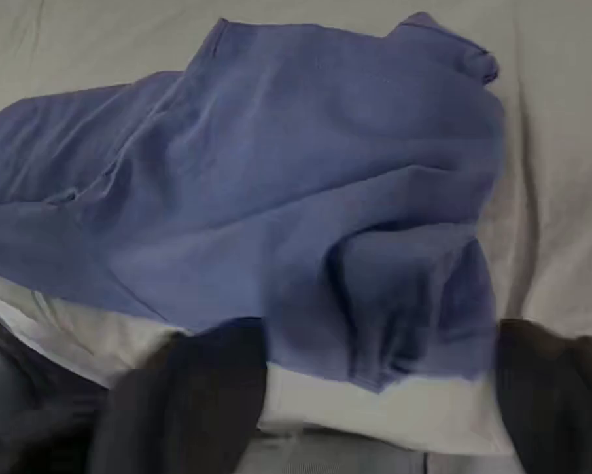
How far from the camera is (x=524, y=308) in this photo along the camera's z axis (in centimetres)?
14.8

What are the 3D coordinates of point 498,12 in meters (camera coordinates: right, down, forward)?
(0.119, -0.134, 0.171)

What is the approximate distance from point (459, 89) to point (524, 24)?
92mm

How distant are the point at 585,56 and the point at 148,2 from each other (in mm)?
360

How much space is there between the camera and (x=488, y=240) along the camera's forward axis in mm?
158

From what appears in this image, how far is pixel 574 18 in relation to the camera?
152 millimetres

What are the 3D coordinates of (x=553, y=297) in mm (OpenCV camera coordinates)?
(115, 34, 143)

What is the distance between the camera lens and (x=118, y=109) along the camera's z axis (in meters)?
0.241

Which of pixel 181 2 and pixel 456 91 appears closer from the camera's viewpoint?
pixel 456 91

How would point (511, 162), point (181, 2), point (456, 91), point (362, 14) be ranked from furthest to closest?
point (181, 2) > point (362, 14) > point (511, 162) > point (456, 91)

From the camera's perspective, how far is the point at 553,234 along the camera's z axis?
0.480 feet

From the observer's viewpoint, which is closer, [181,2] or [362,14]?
[362,14]

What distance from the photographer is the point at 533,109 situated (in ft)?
0.518

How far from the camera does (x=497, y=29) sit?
17.1 centimetres

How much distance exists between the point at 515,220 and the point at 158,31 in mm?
297

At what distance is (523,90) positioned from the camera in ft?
0.528

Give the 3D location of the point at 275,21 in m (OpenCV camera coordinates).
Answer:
(-0.020, -0.144, 0.227)

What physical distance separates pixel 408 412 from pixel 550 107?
17.5cm

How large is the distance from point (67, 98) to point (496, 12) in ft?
1.109

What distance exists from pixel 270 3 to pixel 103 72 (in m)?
0.163

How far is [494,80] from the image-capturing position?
0.521ft

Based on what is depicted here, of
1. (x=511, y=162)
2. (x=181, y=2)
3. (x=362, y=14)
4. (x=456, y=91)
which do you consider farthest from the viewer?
(x=181, y=2)

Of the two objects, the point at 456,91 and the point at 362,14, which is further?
the point at 362,14
